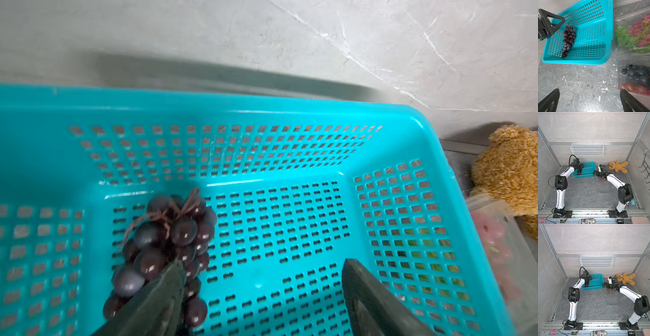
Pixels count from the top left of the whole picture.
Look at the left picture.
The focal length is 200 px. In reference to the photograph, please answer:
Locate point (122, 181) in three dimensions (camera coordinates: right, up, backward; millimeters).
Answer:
(-128, -11, -171)

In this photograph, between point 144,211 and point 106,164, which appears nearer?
point 106,164

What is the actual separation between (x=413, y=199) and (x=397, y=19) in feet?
0.540

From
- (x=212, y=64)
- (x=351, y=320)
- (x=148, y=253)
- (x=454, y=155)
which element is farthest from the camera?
(x=454, y=155)

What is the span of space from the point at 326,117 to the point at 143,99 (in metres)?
0.132

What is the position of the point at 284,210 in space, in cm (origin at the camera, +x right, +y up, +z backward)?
(1.7, -4.5, -23.3)

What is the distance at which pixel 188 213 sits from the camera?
15.4 cm

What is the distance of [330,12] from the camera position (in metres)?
0.166

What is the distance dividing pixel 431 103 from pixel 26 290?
45.0 cm

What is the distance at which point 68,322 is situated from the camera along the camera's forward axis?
0.139 m

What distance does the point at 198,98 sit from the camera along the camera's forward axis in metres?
0.127

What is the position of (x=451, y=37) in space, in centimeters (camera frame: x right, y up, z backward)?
(17.7, 11.9, -19.7)

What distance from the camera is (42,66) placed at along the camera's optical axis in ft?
0.580

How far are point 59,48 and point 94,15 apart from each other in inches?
2.06

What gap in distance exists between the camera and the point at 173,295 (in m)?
0.088

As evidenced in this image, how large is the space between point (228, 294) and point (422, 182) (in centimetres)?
21.8

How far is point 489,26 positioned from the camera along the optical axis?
7.37 inches

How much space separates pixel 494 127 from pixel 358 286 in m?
0.500

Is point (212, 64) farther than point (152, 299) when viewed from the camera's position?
Yes

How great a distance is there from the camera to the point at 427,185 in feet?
0.676

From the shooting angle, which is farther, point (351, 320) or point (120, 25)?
point (120, 25)

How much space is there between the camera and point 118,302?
0.136 m

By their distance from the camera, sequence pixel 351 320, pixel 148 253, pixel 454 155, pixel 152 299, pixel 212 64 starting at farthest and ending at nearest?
pixel 454 155, pixel 212 64, pixel 148 253, pixel 351 320, pixel 152 299
